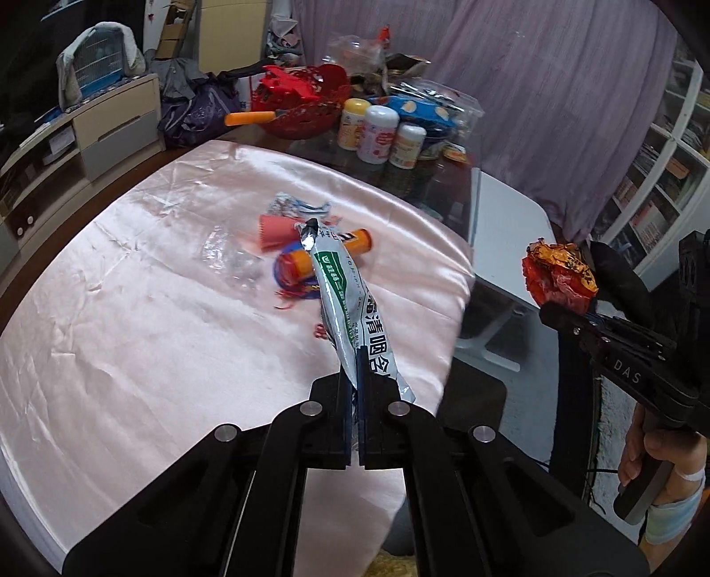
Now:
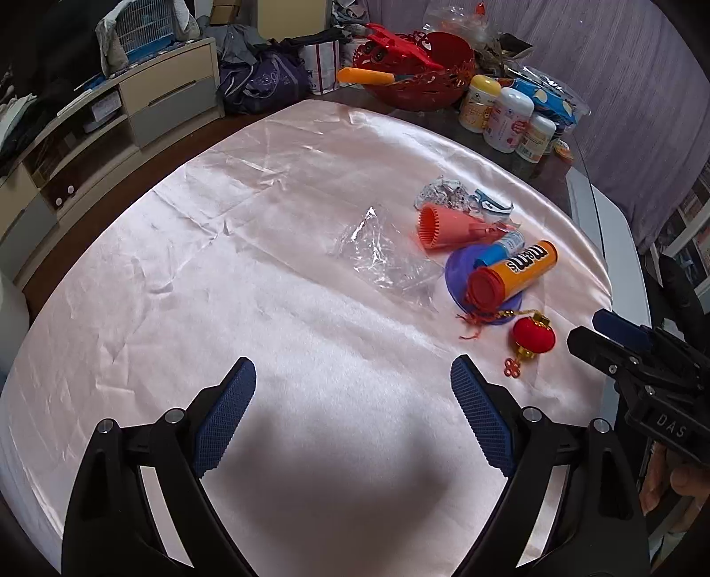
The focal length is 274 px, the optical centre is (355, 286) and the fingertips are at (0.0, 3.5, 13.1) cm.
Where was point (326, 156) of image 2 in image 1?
[210, 189]
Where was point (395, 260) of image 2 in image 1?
[228, 257]
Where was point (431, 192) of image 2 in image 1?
[271, 206]
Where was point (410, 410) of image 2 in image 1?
[230, 356]
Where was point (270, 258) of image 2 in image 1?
[159, 263]
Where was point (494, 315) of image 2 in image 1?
[301, 290]
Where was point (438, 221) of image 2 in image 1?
[262, 226]
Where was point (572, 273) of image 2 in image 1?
[415, 256]
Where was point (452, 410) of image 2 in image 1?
[263, 358]
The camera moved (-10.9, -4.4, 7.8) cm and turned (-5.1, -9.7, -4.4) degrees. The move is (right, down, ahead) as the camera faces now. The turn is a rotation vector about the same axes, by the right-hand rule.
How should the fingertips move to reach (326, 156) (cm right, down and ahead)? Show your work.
Same point in image 1: (210, 189)
Lens distortion: too large to triangulate
Depth ≈ 28.1 cm
Right of the camera ≈ -3.2 cm
Down from the camera ≈ -14.5 cm
From the fingertips = (right, down, depth) - fingertips = (-3.2, -14.5, 28.1) - (0.0, 3.5, 13.1) = (-3.2, -18.0, 15.0) cm
Between the fingers? no
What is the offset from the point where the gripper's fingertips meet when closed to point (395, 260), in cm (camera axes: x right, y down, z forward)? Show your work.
Same point in image 1: (228, 257)
Lens distortion: too large to triangulate
Depth ≈ 21.6 cm
Right of the camera = (x - centre x) · depth / focal length = (395 - 355) · 21.6 / 274 = 3.2 cm
Down from the camera = (y - centre y) · depth / focal length = (260 - 286) · 21.6 / 274 = -2.0 cm
From the fingertips = (right, down, depth) - fingertips = (3.2, -2.0, 21.6) - (0.0, 3.5, 13.1) = (3.2, -5.5, 8.5) cm
Between the fingers? no
